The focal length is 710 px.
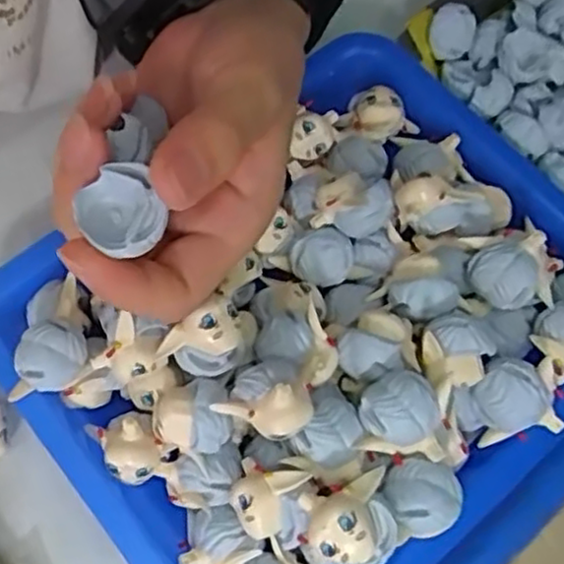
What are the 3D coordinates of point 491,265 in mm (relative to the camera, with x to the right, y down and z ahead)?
(74, -6, 269)

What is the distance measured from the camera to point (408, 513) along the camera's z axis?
0.751 ft

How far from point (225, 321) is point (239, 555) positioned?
76 millimetres

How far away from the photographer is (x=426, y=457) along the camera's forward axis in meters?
0.24

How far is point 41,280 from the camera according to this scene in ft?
0.86

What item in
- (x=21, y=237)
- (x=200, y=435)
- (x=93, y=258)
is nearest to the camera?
(x=93, y=258)

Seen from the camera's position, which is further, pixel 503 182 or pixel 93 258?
pixel 503 182

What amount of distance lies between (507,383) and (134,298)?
133 mm

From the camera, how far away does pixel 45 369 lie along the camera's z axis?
224 millimetres

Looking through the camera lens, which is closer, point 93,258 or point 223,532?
point 93,258

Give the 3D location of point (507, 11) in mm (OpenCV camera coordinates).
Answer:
(103, -126, 346)

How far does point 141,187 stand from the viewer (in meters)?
0.18

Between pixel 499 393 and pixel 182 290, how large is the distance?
118mm

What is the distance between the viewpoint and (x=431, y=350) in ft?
0.81

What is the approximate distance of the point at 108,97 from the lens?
0.655 ft

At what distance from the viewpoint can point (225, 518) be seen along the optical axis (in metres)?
0.24

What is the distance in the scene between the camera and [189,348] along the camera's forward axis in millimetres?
236

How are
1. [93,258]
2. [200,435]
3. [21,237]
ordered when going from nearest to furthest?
[93,258] → [200,435] → [21,237]

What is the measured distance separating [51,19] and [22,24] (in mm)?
23

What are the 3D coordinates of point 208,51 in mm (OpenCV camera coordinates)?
(-22, -67, 205)

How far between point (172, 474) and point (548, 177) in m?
0.19

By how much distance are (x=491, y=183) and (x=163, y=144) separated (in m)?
0.17

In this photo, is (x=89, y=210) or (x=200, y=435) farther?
(x=200, y=435)
